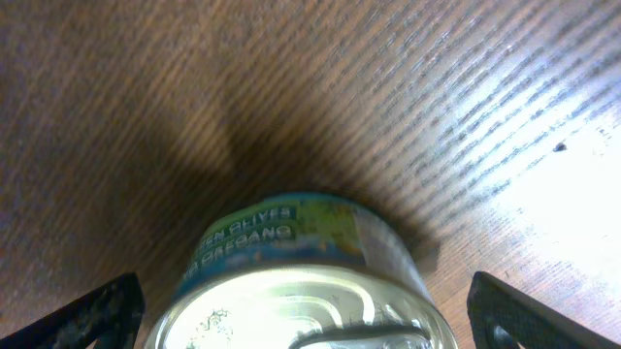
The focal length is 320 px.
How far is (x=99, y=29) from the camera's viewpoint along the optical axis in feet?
0.24

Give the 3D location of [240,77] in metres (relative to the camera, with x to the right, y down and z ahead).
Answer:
(-0.017, -0.024, 0.079)

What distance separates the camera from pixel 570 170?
9.2cm

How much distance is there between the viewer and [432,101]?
0.08m

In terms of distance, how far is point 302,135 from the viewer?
0.09 metres

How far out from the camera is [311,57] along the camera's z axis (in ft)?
0.25

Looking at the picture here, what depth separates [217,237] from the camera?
81mm

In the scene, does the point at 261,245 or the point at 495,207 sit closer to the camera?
the point at 261,245

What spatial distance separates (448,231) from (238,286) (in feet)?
0.23

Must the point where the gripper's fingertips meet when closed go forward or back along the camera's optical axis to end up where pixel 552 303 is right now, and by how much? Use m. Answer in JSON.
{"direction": "forward", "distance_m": 0.020}

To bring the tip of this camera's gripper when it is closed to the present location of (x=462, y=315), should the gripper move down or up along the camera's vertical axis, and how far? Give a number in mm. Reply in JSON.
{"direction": "down", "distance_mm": 18}

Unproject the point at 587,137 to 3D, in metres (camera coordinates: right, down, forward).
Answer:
(0.079, -0.010, 0.088)

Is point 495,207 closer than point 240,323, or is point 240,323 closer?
point 240,323

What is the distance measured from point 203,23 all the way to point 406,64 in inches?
1.97

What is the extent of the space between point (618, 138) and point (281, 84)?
0.315 feet

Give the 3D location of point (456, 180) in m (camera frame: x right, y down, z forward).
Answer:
(0.044, 0.002, 0.093)

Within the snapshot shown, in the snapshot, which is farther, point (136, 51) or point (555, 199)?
point (555, 199)

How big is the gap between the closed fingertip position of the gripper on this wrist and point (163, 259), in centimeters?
4.7

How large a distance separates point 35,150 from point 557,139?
0.476ft

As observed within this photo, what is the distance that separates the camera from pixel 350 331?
7.2 centimetres

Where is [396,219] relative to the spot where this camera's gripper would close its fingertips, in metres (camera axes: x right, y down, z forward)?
(0.028, -0.020, 0.003)

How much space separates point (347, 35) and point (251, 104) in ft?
0.10

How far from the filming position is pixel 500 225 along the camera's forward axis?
0.10 m

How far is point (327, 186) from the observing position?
0.302 ft
